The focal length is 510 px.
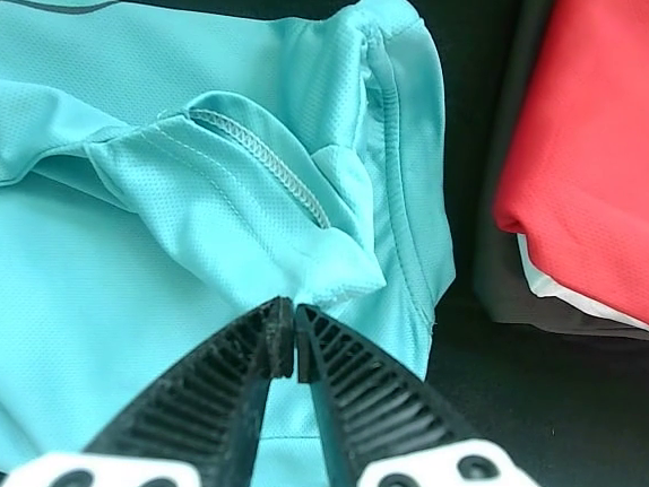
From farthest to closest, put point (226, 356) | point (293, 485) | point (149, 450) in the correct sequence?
point (293, 485)
point (226, 356)
point (149, 450)

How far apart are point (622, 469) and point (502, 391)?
0.218 feet

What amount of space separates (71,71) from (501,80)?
0.603ft

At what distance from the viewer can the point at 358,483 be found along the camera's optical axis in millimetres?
75

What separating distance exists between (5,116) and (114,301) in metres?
0.076

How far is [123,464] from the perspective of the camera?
7.6 centimetres

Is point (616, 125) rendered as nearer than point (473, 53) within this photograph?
Yes

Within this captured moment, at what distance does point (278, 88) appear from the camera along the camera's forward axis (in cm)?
20.4

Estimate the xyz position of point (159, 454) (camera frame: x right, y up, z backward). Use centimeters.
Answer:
(-2.6, -3.3, -8.1)

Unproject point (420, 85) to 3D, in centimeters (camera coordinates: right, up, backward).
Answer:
(3.8, 6.4, -20.3)

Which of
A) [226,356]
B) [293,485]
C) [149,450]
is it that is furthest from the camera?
[293,485]

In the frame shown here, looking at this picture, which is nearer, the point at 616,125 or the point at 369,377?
the point at 369,377

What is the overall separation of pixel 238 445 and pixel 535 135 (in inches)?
5.46

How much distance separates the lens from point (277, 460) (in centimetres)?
20.5

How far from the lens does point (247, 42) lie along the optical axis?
0.705ft

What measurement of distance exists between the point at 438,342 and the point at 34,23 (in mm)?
214

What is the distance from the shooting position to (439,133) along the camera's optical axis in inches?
8.36

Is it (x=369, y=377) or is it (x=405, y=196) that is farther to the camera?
(x=405, y=196)

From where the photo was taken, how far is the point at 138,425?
0.284 feet

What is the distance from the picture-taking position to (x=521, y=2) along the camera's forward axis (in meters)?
0.237

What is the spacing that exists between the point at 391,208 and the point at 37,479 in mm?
162

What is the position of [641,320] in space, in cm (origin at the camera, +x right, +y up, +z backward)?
(10.4, -2.5, -16.6)

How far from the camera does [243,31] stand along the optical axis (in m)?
0.218
